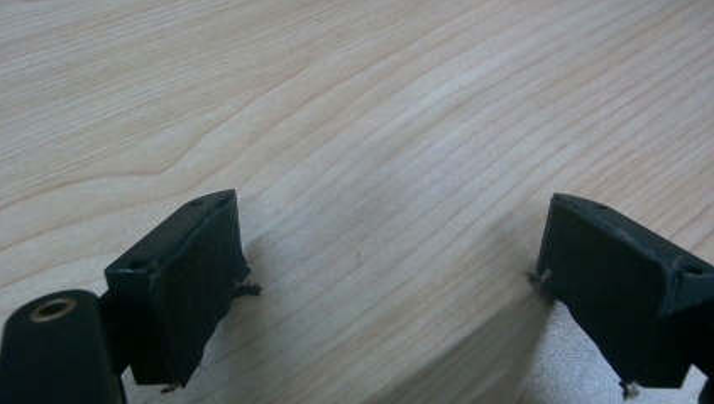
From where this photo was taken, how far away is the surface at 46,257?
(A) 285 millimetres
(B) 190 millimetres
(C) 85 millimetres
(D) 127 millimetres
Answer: D
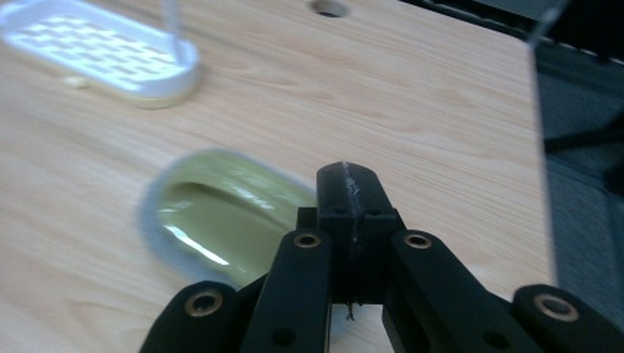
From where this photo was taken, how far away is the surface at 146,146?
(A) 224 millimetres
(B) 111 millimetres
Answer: A
